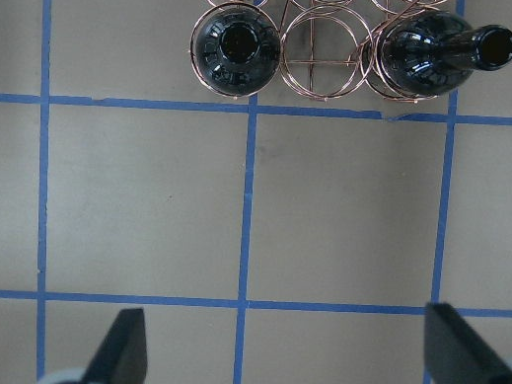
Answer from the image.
Estimate the sideways and vertical offset of the basket at (326, 10) from the gripper's line of sight. Report lengths in inches. Roughly is fine.
Answer: 3 inches right; 7 inches up
Along the approach axis only, how far from the fingertips to the basket at (326, 10)? Report lengths in inches. Roughly is fine.
Answer: about 15 inches
